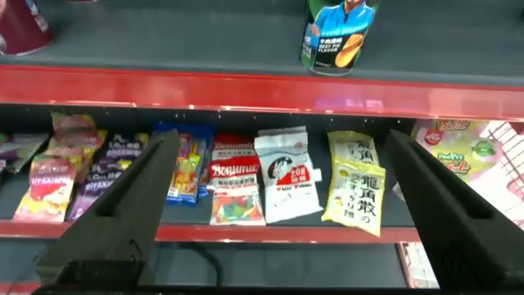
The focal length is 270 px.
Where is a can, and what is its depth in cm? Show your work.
Position in the image: (339, 19)
Endpoints: (305, 31), (364, 39)
Span in pixels = sqrt((364 - 305)**2 + (39 - 31)**2) = 60 px
Real span ~ 5.9 cm
Distance = focal length * real span / span in pixels = 270 * 5.9 / 60 = 26.6 cm
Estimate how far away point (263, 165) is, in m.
0.663
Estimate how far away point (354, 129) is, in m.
0.787
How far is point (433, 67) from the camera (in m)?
0.304
